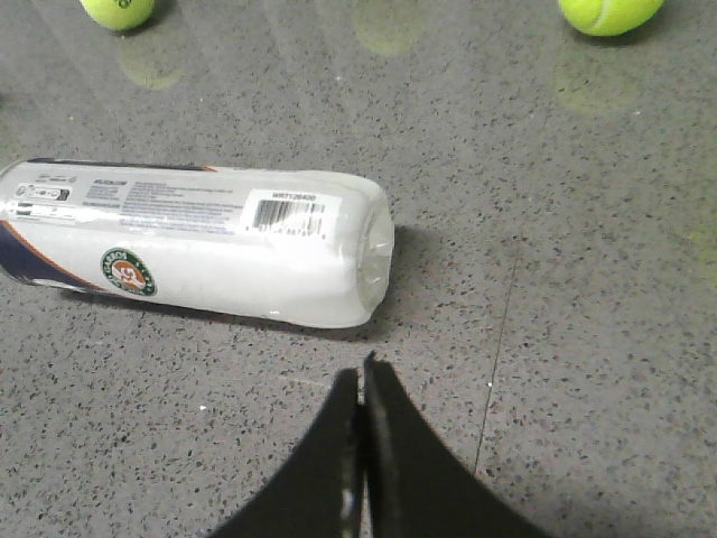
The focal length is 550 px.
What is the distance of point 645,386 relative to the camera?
233mm

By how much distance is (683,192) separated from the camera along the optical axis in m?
0.289

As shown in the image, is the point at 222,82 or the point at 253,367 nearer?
the point at 253,367

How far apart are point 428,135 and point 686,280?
172 mm

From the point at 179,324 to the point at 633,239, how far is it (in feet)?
0.795

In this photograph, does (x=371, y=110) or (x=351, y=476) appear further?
(x=371, y=110)

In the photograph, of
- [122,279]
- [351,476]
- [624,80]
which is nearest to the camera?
[351,476]

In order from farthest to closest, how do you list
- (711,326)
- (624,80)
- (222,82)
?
(222,82), (624,80), (711,326)

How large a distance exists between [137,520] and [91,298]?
141 mm

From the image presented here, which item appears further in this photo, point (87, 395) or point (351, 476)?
point (87, 395)

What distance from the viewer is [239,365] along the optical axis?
0.924 ft

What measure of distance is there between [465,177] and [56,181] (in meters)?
0.224

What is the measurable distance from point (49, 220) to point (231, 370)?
0.117 meters

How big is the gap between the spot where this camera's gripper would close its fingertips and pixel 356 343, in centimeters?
15.9

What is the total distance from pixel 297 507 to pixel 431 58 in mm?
390

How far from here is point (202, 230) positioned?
247mm

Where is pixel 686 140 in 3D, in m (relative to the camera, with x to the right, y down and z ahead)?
(0.184, -0.064, 0.310)

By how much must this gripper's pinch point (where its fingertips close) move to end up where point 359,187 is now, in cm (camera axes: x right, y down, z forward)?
(-0.1, -6.2, 12.7)

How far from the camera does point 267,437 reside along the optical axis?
254 mm

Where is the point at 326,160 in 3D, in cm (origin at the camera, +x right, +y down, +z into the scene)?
(-1.9, -6.3, 36.5)

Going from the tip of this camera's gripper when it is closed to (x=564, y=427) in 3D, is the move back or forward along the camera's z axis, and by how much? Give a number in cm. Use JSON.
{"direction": "forward", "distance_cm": 11.3}

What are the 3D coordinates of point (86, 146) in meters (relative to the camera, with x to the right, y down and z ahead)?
(-0.211, -0.086, 0.437)

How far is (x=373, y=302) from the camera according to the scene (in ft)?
0.848

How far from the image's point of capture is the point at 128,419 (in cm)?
27.6

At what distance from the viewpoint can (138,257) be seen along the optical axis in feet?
0.853

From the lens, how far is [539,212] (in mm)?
301

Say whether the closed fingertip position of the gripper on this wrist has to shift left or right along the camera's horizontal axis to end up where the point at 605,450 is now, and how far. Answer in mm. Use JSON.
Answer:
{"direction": "right", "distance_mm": 97}
